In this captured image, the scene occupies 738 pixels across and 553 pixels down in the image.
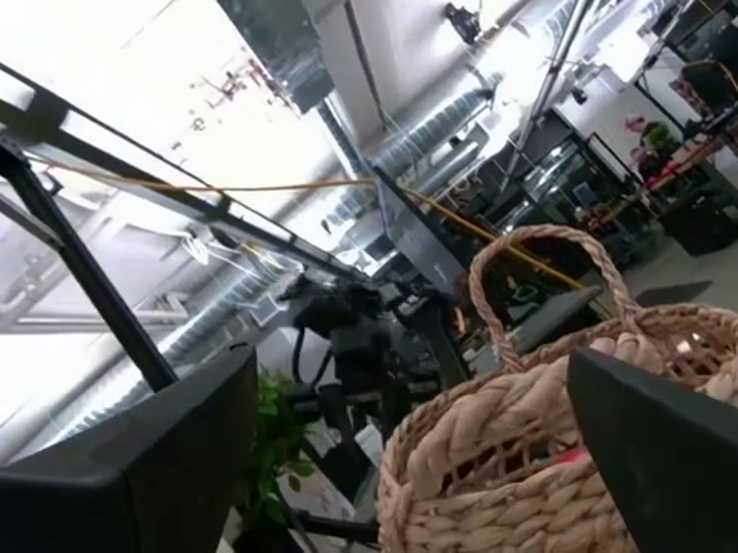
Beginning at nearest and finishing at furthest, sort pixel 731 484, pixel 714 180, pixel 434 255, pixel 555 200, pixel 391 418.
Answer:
pixel 731 484
pixel 391 418
pixel 434 255
pixel 714 180
pixel 555 200

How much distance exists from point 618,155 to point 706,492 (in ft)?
19.069

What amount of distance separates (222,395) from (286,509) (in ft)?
2.219

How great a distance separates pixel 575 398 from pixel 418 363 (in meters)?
0.492

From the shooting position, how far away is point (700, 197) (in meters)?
4.540

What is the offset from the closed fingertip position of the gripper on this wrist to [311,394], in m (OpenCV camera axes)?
(-0.078, 0.118, 0.470)

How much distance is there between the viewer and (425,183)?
219.25 inches

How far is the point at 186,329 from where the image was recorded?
5204 millimetres

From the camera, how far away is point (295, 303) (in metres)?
0.627

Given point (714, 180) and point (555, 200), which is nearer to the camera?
point (714, 180)

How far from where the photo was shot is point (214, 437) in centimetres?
8.2

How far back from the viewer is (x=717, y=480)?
2.62 inches

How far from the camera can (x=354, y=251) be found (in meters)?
5.330

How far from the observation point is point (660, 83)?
4.899 metres

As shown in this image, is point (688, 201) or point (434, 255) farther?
point (688, 201)

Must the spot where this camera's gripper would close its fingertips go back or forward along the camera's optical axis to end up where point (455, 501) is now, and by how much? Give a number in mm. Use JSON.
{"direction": "forward", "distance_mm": 124}

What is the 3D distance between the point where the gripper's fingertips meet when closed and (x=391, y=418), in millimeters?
470

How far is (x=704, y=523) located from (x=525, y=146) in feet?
19.528

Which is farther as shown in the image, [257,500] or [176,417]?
[257,500]

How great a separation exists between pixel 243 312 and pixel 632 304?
5193 millimetres

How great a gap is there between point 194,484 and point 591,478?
0.183m

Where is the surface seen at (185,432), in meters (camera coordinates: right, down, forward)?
(-0.027, 0.023, 0.072)

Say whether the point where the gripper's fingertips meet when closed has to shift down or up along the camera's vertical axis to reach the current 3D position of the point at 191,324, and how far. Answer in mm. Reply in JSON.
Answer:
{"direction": "down", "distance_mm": 490}

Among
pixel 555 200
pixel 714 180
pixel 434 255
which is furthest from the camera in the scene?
pixel 555 200

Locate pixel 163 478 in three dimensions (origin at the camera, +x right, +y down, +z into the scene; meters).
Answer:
(-0.027, 0.027, 0.066)

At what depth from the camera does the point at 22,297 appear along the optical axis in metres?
3.480

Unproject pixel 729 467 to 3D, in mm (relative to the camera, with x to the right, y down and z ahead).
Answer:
(48, 25, 65)
